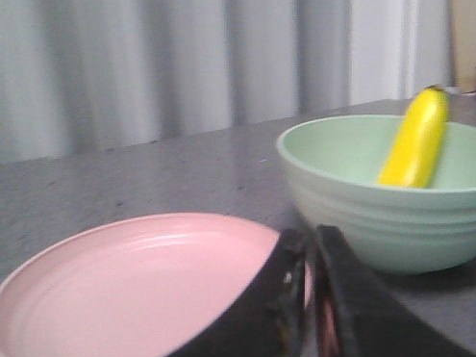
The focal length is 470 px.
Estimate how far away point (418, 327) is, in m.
0.070
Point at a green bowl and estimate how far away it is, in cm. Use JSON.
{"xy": [400, 230], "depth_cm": 30.9}
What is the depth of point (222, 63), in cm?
76.6
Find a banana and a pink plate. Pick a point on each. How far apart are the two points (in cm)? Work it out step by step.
Banana: at (415, 149), depth ≈ 43.8 cm
Pink plate: at (116, 295), depth ≈ 33.5 cm
Difference across the image ≈ 25.5 cm
Depth difference = 43.8 - 33.5 = 10.3 cm
Distance = sqrt(difference across the image^2 + depth difference^2) = sqrt(25.5^2 + 10.3^2) = 27.5 cm
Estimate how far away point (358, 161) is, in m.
0.479
